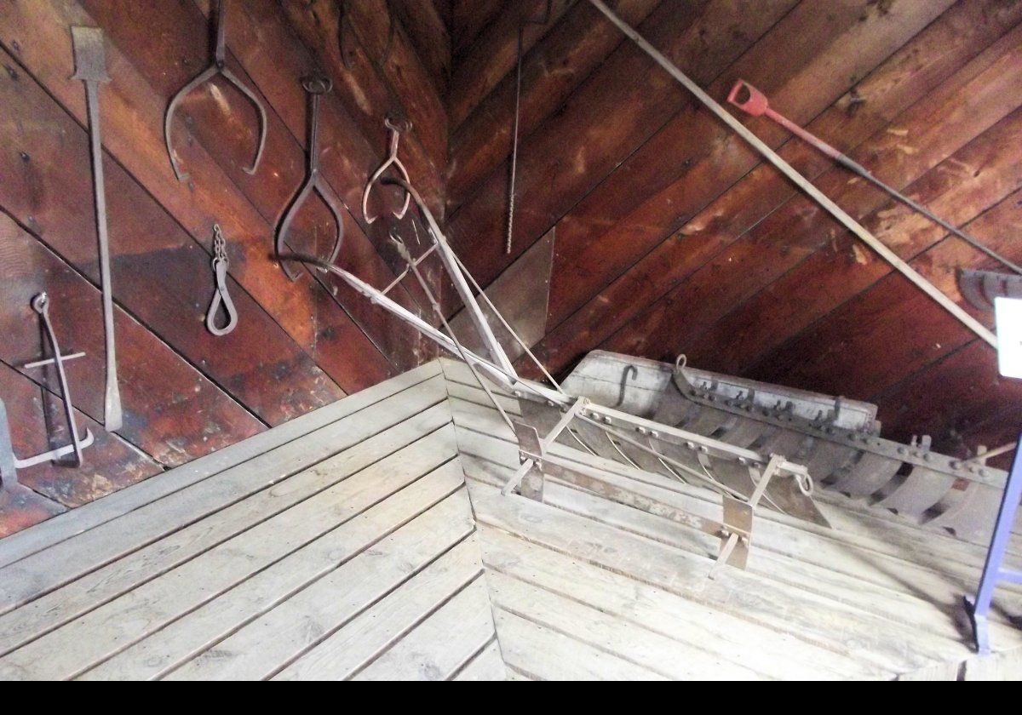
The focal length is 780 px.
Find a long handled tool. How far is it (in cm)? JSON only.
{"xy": [92, 80], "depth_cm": 259.8}
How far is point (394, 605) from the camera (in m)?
2.481
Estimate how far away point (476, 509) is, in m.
3.024
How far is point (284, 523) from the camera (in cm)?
285.6
